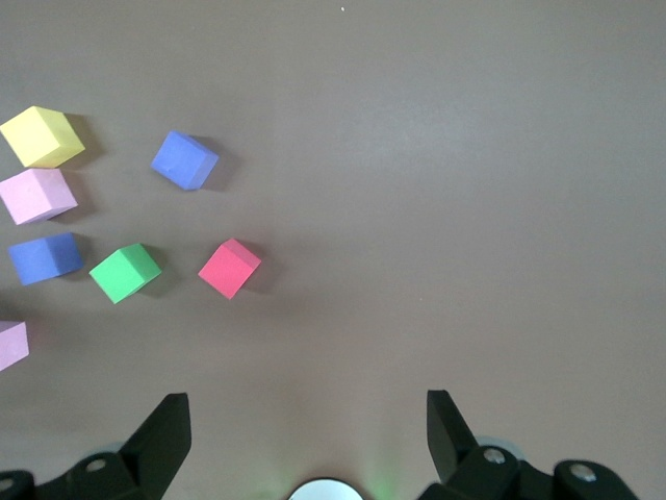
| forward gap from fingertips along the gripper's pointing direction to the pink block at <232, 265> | 426 mm |
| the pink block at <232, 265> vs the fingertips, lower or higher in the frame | higher |
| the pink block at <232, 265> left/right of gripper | left |
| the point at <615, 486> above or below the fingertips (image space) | below |
